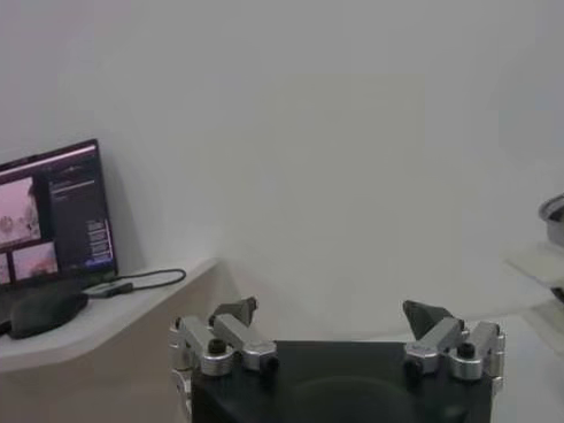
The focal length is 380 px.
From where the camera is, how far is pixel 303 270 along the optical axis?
67.0cm

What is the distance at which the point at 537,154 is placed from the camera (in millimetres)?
554

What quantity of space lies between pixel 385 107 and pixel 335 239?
236 millimetres

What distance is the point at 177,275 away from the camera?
585mm

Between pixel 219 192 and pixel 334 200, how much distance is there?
0.209 meters

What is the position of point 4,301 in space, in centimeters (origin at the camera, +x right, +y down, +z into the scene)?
(-47.2, 15.4, 68.4)

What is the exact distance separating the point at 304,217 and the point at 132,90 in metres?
0.396

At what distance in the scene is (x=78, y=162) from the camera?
73.7cm

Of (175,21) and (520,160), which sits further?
(175,21)

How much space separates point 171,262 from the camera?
0.726 m

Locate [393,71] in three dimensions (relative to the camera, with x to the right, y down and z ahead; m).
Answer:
(0.181, -0.226, 0.597)

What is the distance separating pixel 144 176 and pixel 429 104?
1.719 ft

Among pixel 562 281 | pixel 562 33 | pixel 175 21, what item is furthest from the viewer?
pixel 175 21

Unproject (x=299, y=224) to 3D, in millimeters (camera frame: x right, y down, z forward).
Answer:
(31, 23, 664)

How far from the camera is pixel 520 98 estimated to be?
21.67 inches

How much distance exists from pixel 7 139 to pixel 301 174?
607 millimetres

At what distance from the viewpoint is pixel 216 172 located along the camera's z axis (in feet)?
2.277

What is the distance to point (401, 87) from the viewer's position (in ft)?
1.959

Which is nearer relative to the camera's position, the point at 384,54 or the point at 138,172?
the point at 384,54

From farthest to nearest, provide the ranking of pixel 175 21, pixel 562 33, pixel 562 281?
pixel 175 21 → pixel 562 33 → pixel 562 281

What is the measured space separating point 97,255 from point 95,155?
0.184 meters

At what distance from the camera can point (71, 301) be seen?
49.8 cm

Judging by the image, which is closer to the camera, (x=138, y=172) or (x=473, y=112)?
(x=473, y=112)
